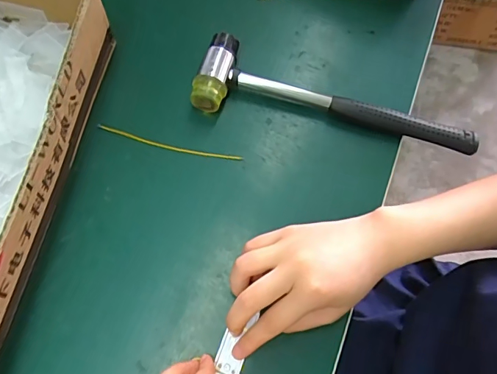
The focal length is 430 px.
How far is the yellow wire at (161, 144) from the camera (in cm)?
37.2
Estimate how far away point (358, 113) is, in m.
0.354
